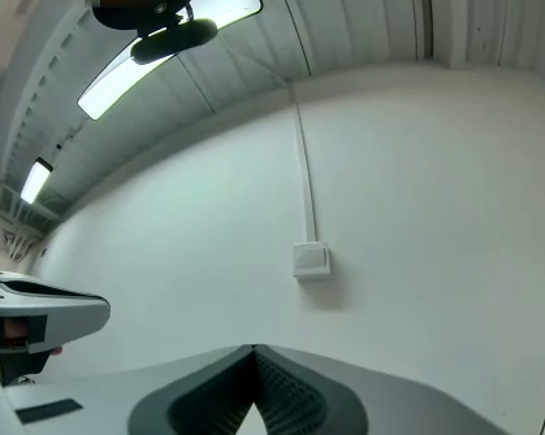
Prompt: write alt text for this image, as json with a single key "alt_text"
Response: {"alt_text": "wide-angle view of a white wall with a small white box and conduit, ceiling lights above, and black gripper fingers at the bottom"}

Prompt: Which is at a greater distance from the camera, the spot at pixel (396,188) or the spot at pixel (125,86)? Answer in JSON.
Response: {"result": "spot at pixel (125,86)"}

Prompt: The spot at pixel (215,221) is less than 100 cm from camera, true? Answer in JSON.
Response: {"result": true}

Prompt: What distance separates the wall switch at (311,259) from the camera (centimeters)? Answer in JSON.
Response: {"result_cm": 42.7}

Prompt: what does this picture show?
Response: a tilted, wide-angle view up a plain white wall with a small white box on it, with ceiling lights above and gripper fingers at the bottom edge.

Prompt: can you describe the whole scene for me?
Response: the camera looks up at a big white wall under a ribbed ceiling with bright light fixtures. a thin strip of conduit runs down the wall to a small white switch-like box. dark, textured gripper fingers poke in at the bottom, and a grey and black device is partly visible on the left with a bit of a hand by it.

